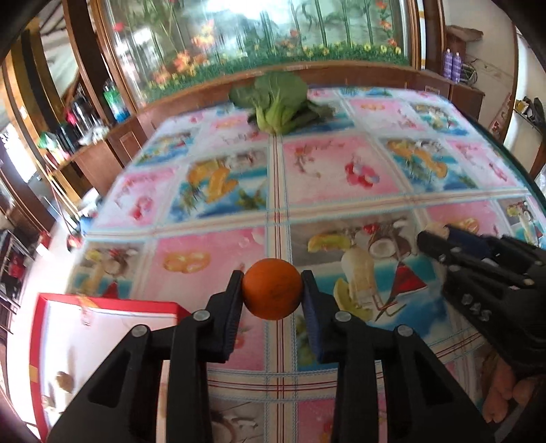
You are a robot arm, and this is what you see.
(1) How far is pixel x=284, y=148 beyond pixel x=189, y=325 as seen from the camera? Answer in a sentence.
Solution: My estimate is 8.1 inches.
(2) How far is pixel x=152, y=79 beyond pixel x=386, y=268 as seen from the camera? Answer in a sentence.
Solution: My estimate is 28.5 inches.
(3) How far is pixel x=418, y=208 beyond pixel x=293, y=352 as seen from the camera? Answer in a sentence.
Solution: My estimate is 2.0 inches.
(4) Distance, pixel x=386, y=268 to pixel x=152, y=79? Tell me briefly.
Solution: Straight line: 55.0 inches.
